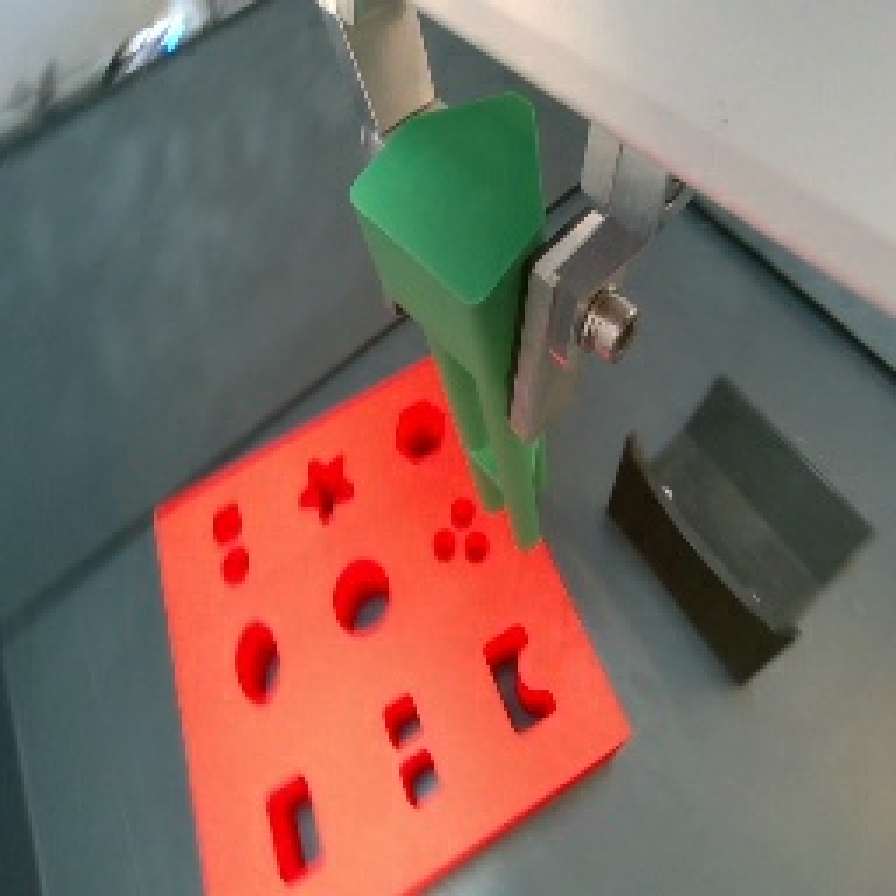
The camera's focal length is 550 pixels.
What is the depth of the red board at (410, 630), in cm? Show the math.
Physical size: about 22.8 cm
Edges: (188, 750), (549, 556)
Apparent size = sqrt((549 - 188)^2 + (750 - 556)^2) = 410 px
Depth = focal length * physical size / apparent size = 550 * 22.8 / 410 = 30.6 cm
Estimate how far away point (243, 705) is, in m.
0.320
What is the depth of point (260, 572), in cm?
35.2
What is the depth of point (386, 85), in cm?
13.0
